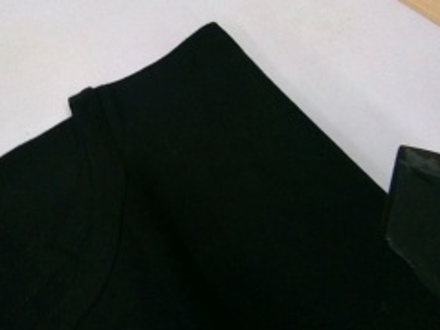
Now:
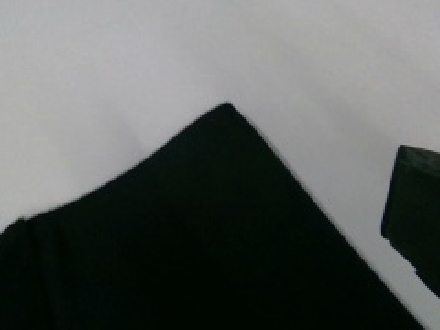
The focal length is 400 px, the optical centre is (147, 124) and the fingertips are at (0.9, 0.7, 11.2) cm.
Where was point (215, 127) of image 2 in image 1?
[207, 37]
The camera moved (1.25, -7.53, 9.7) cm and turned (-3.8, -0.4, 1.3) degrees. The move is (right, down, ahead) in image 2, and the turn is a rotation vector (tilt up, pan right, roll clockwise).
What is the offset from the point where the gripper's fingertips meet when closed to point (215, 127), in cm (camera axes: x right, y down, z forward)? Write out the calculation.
Match in image 1: (207, 37)
Lens distortion: small
With the camera's turn undone = (207, 37) rotated by (3.8, 0.4, -1.3) degrees = (209, 7)
Disparity in y = 7 - 127 = -120 px
Pixels from centre = 7 - 124 = -117 px
Depth = (focal length * move down - pixels from centre * move ahead) / disparity = (400 * (-7.53) - (-117) * 9.7) / (-120) = (-3012 - (-1134.9)) / (-120) = -1877.1 / (-120) = 15.6 cm
Right of the camera = (x - centre x) * depth / focal length = (215 - 147) * 15.6 / 400 = 2.7 cm
Down from the camera = (y - centre y) * depth / focal length = (127 - 124) * 15.6 / 400 = 0.1 cm
From the fingertips = (right, down, depth) - fingertips = (2.7, 0.1, 15.6) - (0.9, 0.7, 11.2) = (1.8, -0.6, 4.4) cm
Between the fingers? no
